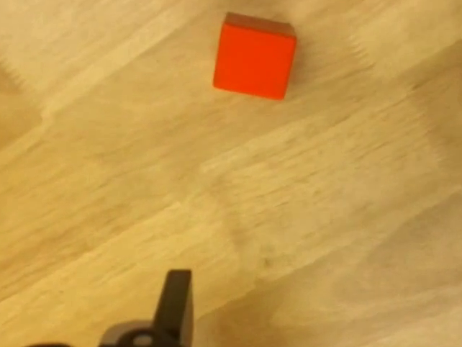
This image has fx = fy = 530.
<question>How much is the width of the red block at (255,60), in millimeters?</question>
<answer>34 millimeters.</answer>
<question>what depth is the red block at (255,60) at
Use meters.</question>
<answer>0.233 meters.</answer>
